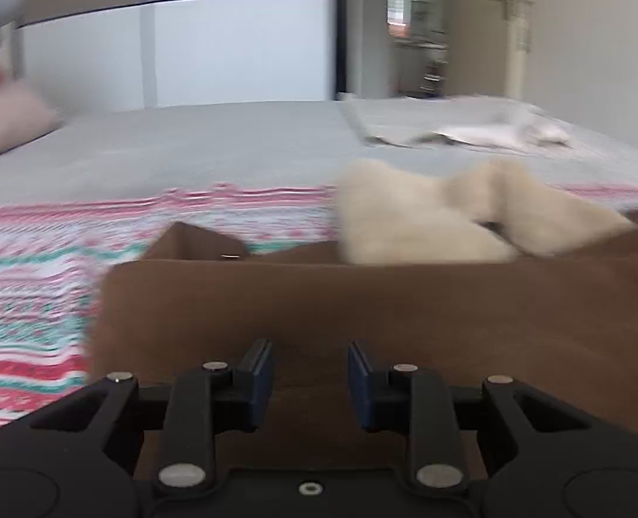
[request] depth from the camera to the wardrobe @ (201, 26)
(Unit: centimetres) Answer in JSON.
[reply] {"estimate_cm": 171.5}
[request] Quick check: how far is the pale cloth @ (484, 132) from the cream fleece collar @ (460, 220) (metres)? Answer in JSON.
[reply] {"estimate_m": 0.519}
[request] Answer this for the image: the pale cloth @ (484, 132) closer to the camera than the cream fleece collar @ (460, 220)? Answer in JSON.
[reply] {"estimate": false}
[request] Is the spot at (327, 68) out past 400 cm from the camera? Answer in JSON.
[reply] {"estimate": false}
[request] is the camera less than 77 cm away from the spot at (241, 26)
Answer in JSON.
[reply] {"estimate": false}
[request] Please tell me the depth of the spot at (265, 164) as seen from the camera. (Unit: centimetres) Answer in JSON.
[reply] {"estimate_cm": 60.3}
